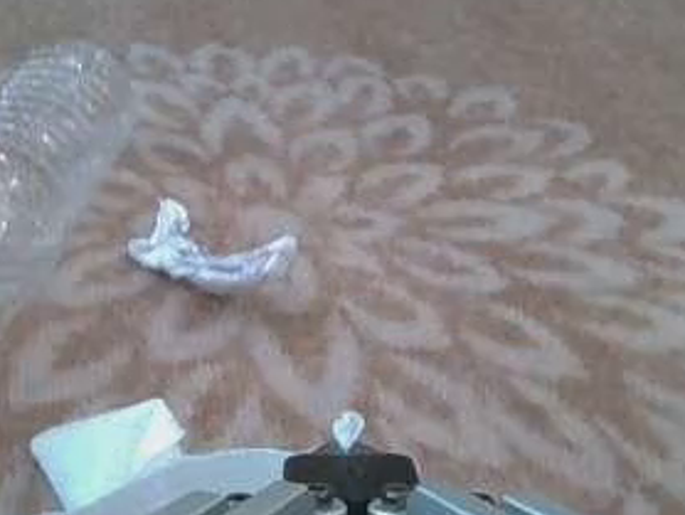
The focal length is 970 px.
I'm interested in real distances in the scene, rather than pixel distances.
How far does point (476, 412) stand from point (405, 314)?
0.197 feet

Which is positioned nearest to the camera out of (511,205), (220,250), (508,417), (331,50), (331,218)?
(508,417)

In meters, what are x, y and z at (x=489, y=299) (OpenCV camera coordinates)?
(0.062, 0.018, 0.417)

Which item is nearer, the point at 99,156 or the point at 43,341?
the point at 43,341

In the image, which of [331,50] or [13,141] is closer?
[13,141]

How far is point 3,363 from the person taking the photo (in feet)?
1.135

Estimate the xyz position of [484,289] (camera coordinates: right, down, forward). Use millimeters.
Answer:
(61, 14, 424)

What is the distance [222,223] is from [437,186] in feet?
0.388

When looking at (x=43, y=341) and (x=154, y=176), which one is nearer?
(x=43, y=341)

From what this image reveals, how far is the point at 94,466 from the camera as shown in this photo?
1.001ft

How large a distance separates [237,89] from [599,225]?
221 millimetres

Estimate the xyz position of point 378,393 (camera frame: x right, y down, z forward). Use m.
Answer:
(0.013, 0.050, 0.359)

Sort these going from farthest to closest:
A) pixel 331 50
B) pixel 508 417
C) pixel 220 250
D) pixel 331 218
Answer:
pixel 331 50
pixel 331 218
pixel 220 250
pixel 508 417

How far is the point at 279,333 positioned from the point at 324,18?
36.0 centimetres

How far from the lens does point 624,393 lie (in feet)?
1.240

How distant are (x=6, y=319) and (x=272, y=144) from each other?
0.195 meters

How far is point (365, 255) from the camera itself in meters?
0.436

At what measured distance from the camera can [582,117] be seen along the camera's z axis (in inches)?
23.22

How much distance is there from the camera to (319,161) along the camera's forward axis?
19.80 inches

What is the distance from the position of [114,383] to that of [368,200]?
17.6cm

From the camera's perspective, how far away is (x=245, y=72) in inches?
23.09

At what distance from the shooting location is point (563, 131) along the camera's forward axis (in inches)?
22.29

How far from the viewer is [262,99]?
1.822 ft
